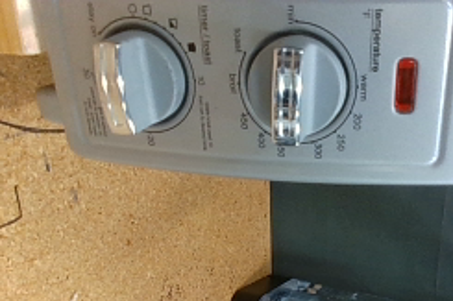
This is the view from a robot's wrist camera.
Give me the range from the camera to the dial at <141, 74>.
a) 4.7 inches b) 8.1 inches
=> b)
The dial at <141, 74>: how wide?
a) 1.2 inches b) 0.6 inches c) 0.3 inches d) 0.1 inches
=> a)
